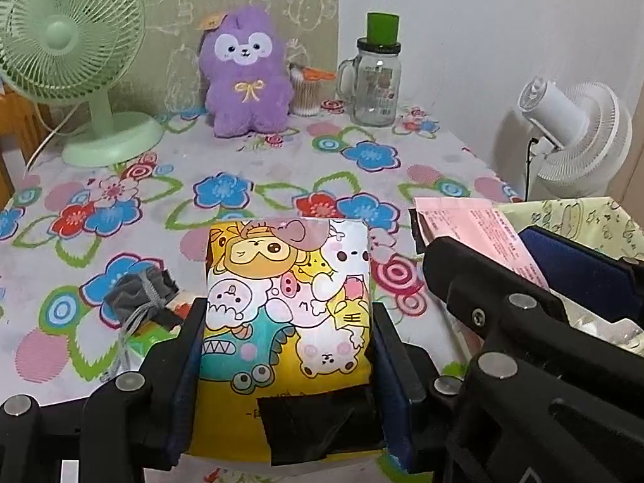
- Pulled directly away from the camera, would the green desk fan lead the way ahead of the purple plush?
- no
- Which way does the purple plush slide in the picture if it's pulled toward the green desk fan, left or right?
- left
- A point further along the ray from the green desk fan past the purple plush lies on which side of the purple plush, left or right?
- right
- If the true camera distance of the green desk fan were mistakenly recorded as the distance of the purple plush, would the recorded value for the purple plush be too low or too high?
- too low
